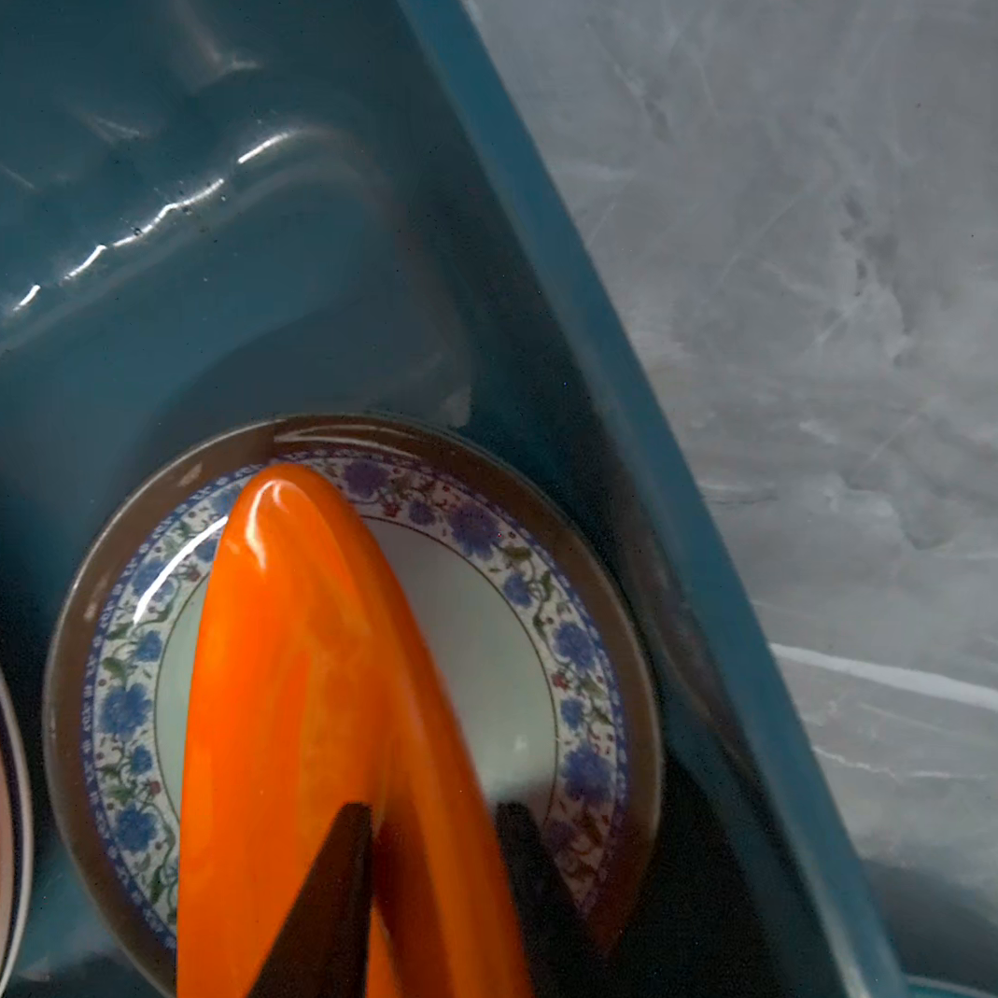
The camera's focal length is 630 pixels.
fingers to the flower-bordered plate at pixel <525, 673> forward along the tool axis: 52 mm.
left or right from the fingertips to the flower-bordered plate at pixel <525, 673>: Right.
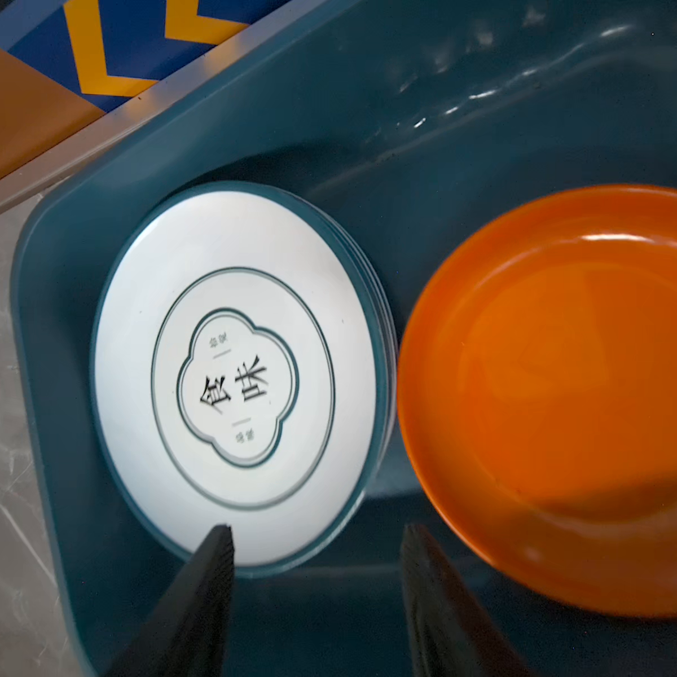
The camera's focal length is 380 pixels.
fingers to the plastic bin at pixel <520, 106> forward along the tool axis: 133 mm.
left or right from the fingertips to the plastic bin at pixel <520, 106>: Right.
